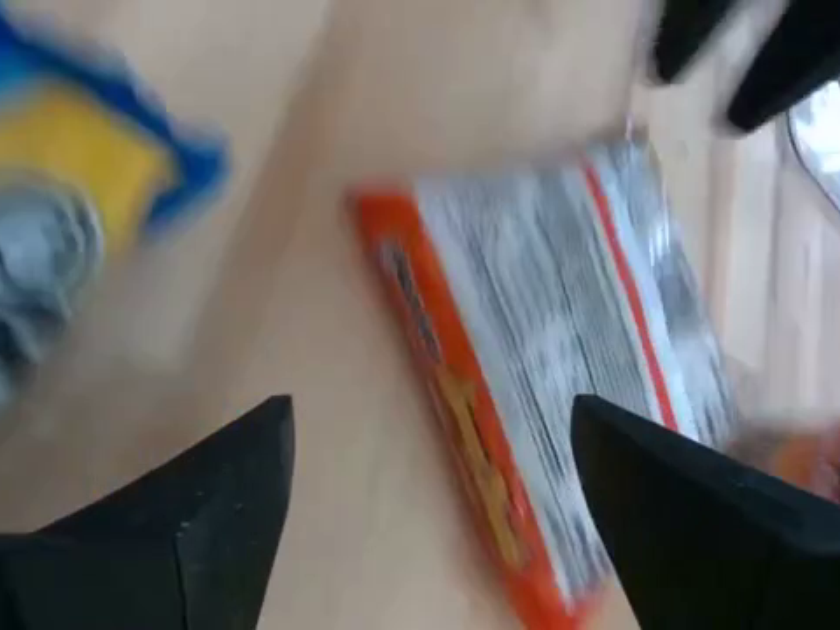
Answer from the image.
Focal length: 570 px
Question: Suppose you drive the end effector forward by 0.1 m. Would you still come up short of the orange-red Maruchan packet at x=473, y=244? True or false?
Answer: false

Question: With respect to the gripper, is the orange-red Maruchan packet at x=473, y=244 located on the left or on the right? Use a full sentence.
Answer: For alignment with the orange-red Maruchan packet at x=473, y=244, the direction of travel is right.

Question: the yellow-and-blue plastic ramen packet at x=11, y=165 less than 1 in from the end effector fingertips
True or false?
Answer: false

